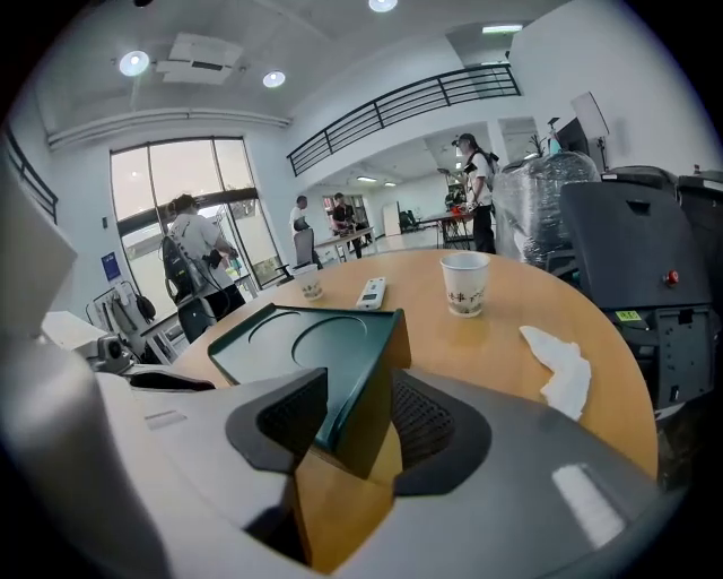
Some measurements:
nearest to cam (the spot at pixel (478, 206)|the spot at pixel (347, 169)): spot at pixel (478, 206)
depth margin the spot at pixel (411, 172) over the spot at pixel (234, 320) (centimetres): 507
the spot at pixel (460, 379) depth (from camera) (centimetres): 15
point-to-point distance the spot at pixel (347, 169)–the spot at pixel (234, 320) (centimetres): 476
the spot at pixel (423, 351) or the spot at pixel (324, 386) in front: spot at pixel (324, 386)
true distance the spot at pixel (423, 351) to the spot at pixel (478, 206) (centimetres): 208
